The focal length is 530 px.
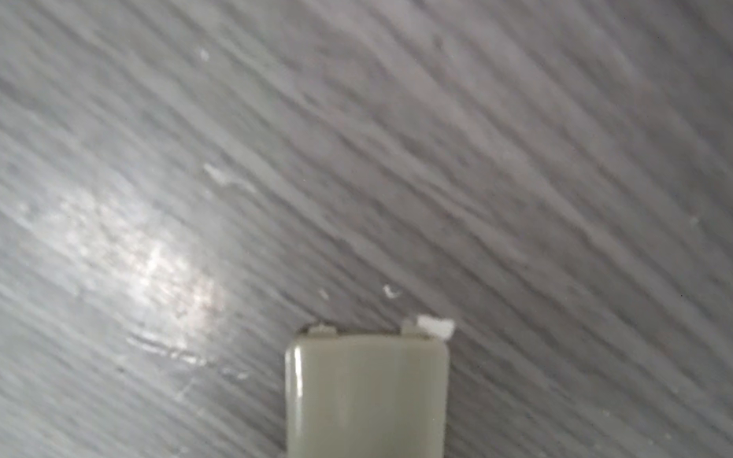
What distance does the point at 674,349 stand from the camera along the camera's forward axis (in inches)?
3.10

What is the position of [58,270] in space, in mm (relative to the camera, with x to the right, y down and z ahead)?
(-44, 6, 75)

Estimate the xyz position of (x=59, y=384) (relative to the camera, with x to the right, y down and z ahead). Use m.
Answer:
(-0.048, 0.023, 0.080)

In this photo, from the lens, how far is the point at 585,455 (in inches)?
3.30

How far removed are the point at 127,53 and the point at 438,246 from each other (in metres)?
0.046

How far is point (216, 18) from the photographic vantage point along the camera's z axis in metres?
0.067

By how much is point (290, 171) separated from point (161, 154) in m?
0.017

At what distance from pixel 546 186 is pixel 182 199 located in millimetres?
49

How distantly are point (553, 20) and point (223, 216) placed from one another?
0.048 meters

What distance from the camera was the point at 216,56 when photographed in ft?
0.222

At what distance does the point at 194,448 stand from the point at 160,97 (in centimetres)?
5.1

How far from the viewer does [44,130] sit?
70 mm

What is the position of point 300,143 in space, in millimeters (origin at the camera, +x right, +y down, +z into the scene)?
(-9, -10, 71)

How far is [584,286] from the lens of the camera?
7.6 centimetres

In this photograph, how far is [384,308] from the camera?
0.252 feet

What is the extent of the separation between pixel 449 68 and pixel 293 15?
2.0 centimetres

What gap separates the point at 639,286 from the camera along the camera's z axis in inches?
3.00

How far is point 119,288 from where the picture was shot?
0.249ft
